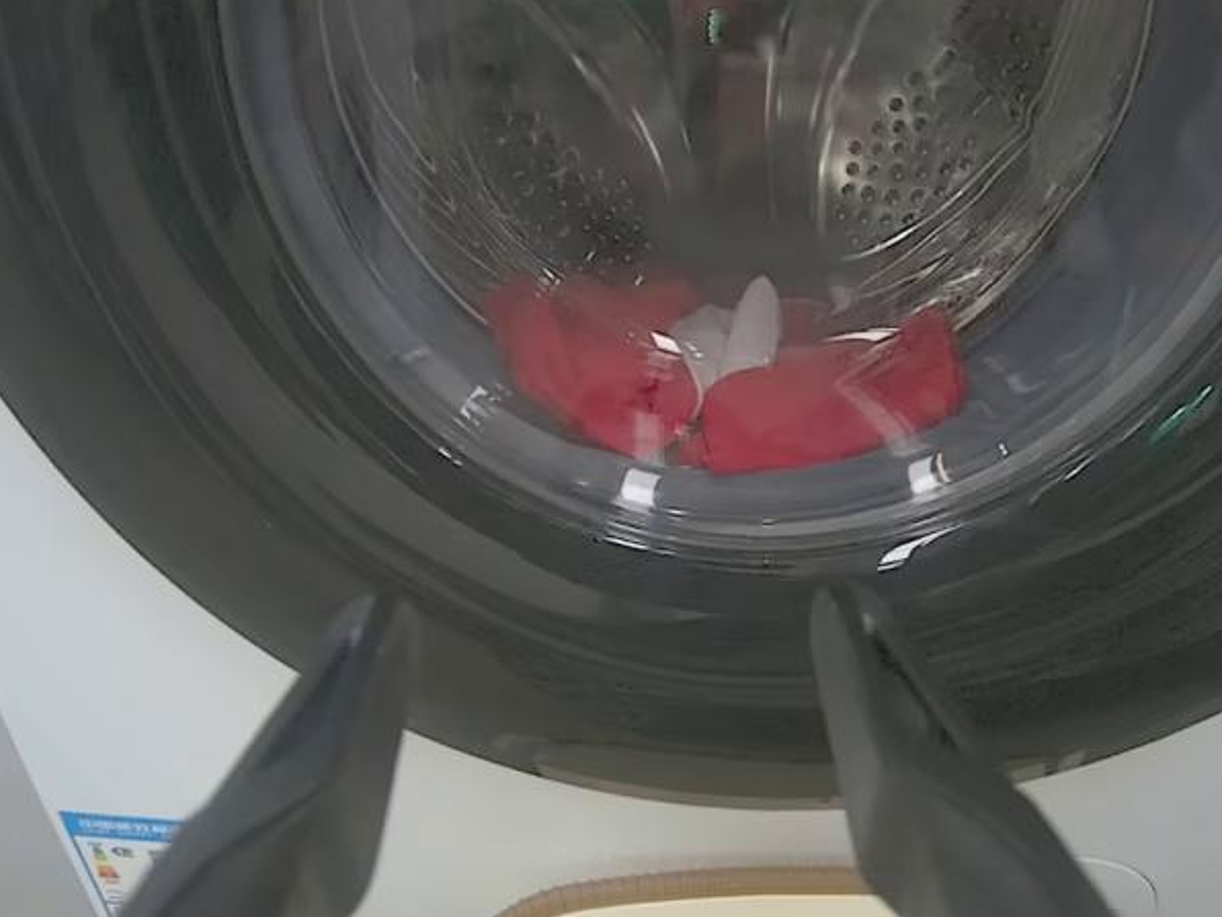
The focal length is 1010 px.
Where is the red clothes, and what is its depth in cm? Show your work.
Pixel: (815, 392)
Opposite edges: (691, 441), (962, 361)
Span in the image = √((962 - 691)² + (441 - 361)²) = 283 px
Real span ≈ 10.5 cm
Distance from the camera = focal length · real span / span in the image = 1010 · 10.5 / 283 = 37.5 cm
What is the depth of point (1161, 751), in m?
0.429
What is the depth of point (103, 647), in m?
0.399
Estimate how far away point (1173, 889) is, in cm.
48.7
